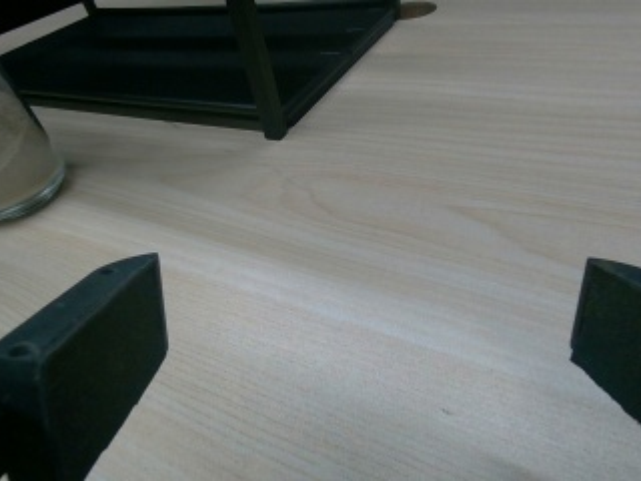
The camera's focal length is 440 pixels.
<question>Could you estimate how far pixel (x=91, y=383) is from the camera?
(A) 48 millimetres
(B) 70 millimetres</question>
<answer>B</answer>
<question>What is the true 3D distance from pixel (x=267, y=233) to pixel (x=91, y=383)?
(A) 104 millimetres
(B) 193 millimetres
(C) 56 millimetres</question>
<answer>B</answer>
<question>Pixel (x=199, y=435) and pixel (x=297, y=173): which is further from the camera?
(A) pixel (x=199, y=435)
(B) pixel (x=297, y=173)</question>
<answer>B</answer>
<question>When you look at this photo, can you tell me which of the two, pixel (x=267, y=233) or pixel (x=513, y=343), is positioned farther away from the camera that took it?
(A) pixel (x=513, y=343)
(B) pixel (x=267, y=233)</question>
<answer>B</answer>
<question>Pixel (x=529, y=179) is how far from the camera?
(A) 257 millimetres
(B) 565 millimetres</question>
<answer>A</answer>
<question>Range to pixel (x=5, y=307)?
(A) 503 millimetres
(B) 251 millimetres
(C) 712 millimetres
(D) 356 millimetres</question>
<answer>B</answer>
